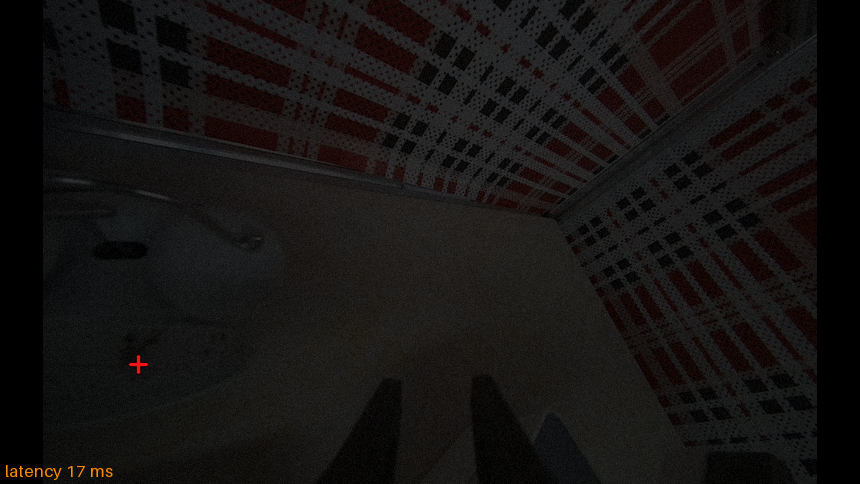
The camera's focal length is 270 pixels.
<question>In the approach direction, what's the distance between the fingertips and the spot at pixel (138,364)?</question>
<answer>Roughly 1.1 inches ahead of the tips.</answer>
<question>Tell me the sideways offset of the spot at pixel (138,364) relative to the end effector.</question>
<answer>Around 5.6 inches to the left.</answer>
